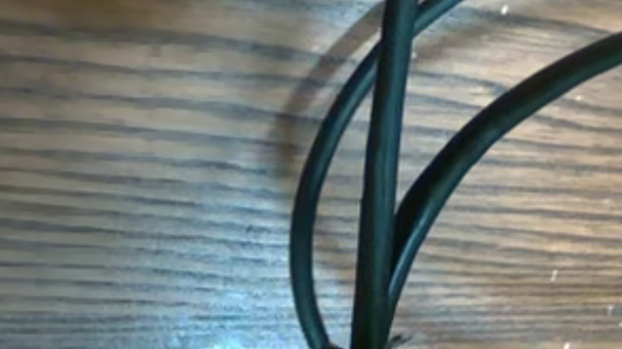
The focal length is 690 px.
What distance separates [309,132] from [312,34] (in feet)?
0.062

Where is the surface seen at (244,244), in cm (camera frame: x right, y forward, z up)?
(-1.3, 14.0, -1.4)

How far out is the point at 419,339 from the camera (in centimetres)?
15.6

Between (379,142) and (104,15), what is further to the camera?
(104,15)

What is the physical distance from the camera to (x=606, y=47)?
4.65 inches

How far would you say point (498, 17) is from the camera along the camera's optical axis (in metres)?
0.127

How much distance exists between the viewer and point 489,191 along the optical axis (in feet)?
0.469

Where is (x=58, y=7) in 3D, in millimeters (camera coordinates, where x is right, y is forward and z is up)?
(-42, 116, 28)

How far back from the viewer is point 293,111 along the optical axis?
5.10 inches

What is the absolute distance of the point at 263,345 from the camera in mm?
151

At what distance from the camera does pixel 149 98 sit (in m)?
0.125

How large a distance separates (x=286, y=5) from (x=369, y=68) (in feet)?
0.061

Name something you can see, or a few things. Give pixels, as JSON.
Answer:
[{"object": "strand", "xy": [394, 161]}]

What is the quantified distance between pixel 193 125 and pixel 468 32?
54 mm

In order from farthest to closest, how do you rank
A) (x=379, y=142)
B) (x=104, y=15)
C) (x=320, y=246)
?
(x=320, y=246), (x=104, y=15), (x=379, y=142)

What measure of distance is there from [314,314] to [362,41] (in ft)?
0.189

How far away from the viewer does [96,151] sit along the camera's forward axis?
0.419ft

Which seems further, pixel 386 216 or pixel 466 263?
pixel 466 263
